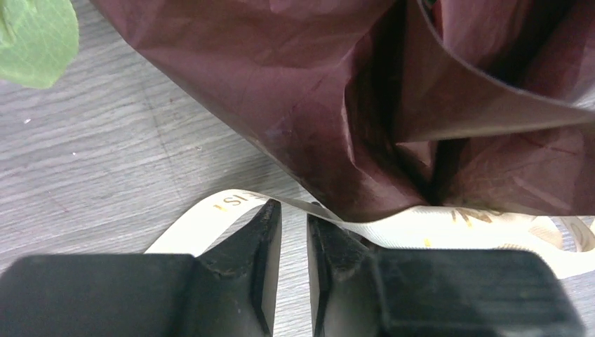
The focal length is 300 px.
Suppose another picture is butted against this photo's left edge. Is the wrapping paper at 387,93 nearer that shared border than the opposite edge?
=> no
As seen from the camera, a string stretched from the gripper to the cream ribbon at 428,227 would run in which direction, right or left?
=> right
